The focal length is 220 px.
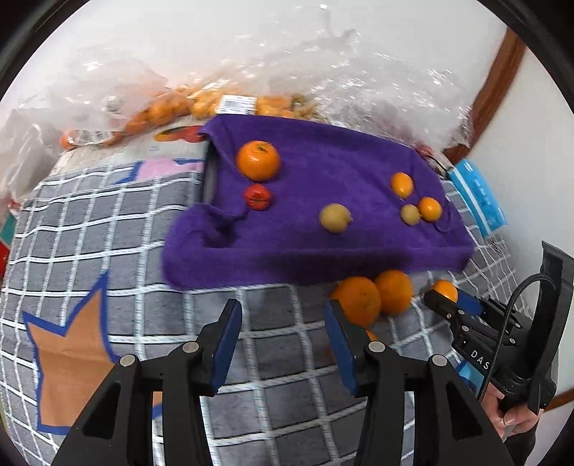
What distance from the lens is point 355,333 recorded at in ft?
0.28

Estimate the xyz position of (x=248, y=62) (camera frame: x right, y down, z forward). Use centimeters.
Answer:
(-5.2, -27.5, 23.6)

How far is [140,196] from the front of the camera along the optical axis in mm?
189

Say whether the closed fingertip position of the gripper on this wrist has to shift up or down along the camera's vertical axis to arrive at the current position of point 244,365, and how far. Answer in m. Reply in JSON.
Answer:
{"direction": "down", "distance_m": 0.045}

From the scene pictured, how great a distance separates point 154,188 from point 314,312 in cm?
19.9

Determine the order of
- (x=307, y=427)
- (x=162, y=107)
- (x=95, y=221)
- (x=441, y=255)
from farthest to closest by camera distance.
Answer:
(x=162, y=107) → (x=441, y=255) → (x=95, y=221) → (x=307, y=427)

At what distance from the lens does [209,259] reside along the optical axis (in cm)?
13.8

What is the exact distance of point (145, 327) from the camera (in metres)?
0.13

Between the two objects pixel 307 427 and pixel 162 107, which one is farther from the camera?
pixel 162 107

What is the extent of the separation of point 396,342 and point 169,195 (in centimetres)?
25.5

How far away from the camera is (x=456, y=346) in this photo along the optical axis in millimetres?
117

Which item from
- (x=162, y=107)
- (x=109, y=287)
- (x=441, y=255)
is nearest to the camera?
(x=109, y=287)

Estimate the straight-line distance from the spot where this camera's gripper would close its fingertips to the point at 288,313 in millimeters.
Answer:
38

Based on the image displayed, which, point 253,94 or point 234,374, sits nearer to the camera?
point 234,374

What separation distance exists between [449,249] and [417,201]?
0.11m

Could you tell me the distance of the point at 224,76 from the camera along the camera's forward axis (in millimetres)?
249

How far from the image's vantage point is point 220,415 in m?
0.11

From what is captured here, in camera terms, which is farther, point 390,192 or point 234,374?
point 390,192

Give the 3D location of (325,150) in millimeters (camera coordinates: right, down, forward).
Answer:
(59, -136, 281)

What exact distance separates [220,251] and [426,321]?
20.8 cm

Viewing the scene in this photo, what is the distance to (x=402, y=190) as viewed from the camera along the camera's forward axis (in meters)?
0.25

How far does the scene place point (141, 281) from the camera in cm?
14.6

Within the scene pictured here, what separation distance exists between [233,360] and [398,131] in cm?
40.5

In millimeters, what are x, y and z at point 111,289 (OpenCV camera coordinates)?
(-139, 33, 137)

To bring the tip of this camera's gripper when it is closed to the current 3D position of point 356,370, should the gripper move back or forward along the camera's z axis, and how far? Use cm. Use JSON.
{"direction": "back", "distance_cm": 6.2}

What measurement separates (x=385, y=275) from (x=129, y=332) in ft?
0.68

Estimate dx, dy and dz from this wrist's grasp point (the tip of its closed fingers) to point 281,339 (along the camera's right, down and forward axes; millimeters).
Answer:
(-1, 32, 22)
